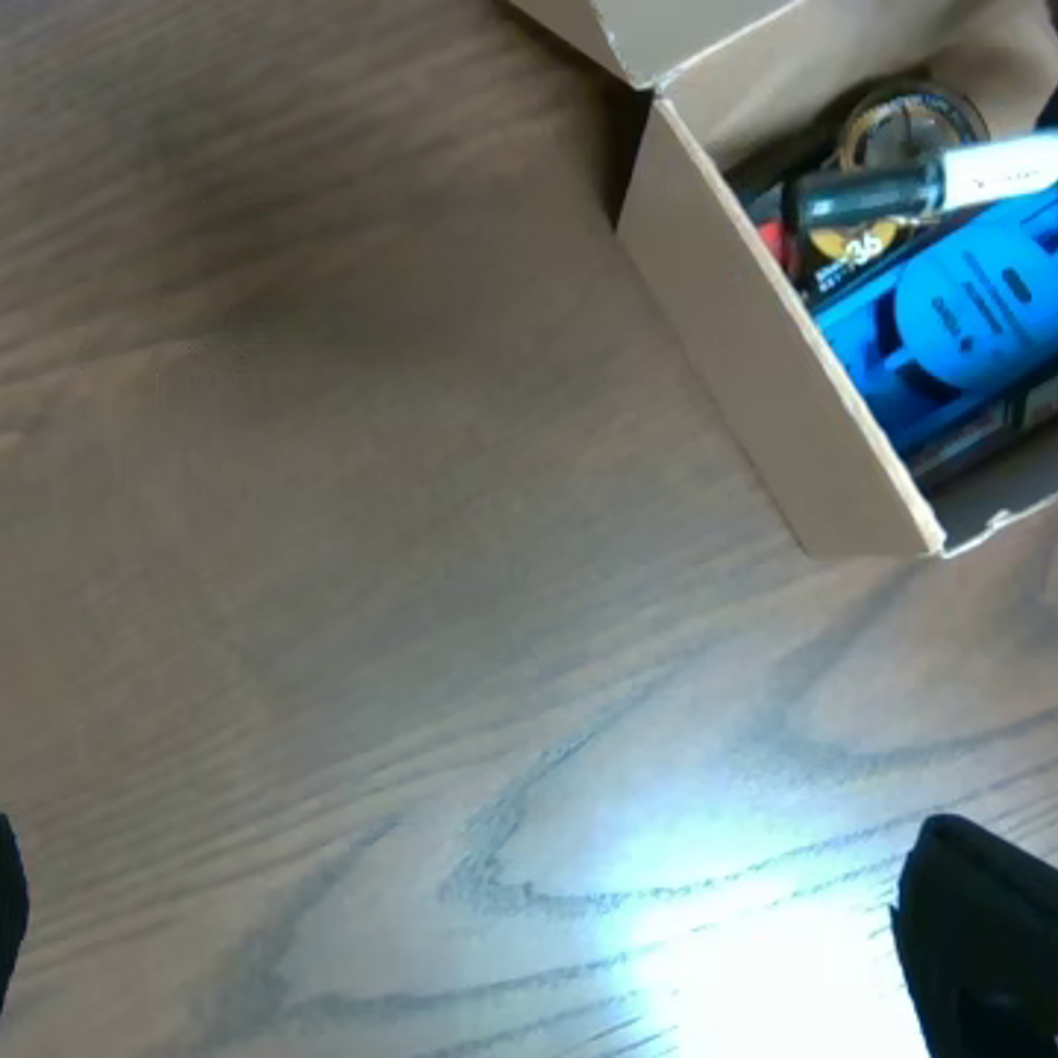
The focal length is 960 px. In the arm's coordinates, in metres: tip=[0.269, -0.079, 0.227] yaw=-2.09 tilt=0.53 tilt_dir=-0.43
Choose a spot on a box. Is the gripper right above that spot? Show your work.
Box: at (742, 63)
Spot straight below the gripper: (481, 680)
Offset right in the image ≈ 0.069 m
Offset up in the image ≈ 0.170 m
Image right, in the arm's axes = (cos(yaw), sin(yaw)) = (cos(-2.09), sin(-2.09)) = (-0.496, -0.868)
Image up, in the arm's axes = (-sin(yaw), cos(yaw)) = (0.868, -0.496)
Move = offset right · image right + offset up · image up = 0.069 · (-0.496, -0.868) + 0.170 · (0.868, -0.496) = (0.113, -0.144) m
Goal = tip + move = (0.269, -0.079) + (0.113, -0.144) = (0.382, -0.223) m
Length of the move = √(0.113² + (-0.144)²) = 0.183 m
Lined up (within 0.02 m)? 0.183 ≥ 0.02, so no
